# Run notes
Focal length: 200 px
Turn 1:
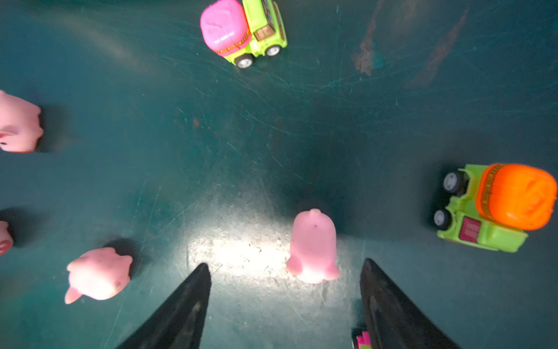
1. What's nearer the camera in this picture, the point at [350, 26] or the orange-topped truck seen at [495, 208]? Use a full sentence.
In the depth comparison of the point at [350, 26] and the orange-topped truck seen at [495, 208], the closer one is the orange-topped truck seen at [495, 208].
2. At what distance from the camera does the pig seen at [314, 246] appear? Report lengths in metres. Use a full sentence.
In this image, the depth of the pig seen at [314, 246] is roughly 0.120 m.
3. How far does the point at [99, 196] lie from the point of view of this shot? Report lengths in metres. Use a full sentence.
Along the camera's viewing axis, the point at [99, 196] is 0.177 m out.
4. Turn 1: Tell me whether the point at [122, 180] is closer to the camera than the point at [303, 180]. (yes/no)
no
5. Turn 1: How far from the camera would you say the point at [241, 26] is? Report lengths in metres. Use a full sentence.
From where the picture was taken, the point at [241, 26] is about 0.122 m away.
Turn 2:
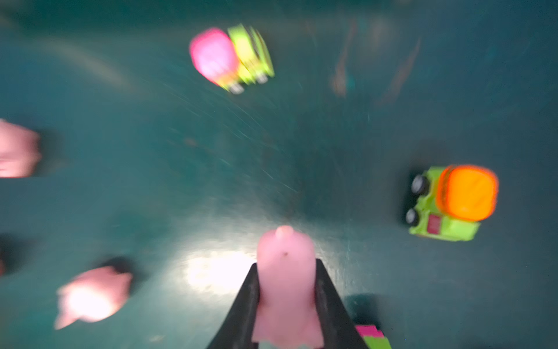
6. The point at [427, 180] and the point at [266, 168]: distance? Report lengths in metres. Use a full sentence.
The direct distance between the point at [427, 180] and the point at [266, 168] works out to 0.120 m.
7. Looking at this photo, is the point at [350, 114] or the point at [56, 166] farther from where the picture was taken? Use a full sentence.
Depth comparison of the point at [350, 114] and the point at [56, 166]: the farther is the point at [56, 166].
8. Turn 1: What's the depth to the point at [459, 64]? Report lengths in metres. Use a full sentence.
The estimated depth of the point at [459, 64] from the camera is 0.129 m.
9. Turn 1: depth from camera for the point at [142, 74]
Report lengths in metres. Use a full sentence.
The estimated depth of the point at [142, 74] from the camera is 0.168 m.
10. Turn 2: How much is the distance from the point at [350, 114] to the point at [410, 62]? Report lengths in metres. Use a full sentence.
In the real scene, the point at [350, 114] and the point at [410, 62] are separated by 0.060 m, point to point.
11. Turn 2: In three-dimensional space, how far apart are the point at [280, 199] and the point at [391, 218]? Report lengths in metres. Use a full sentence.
The vector from the point at [280, 199] to the point at [391, 218] has a length of 0.088 m.
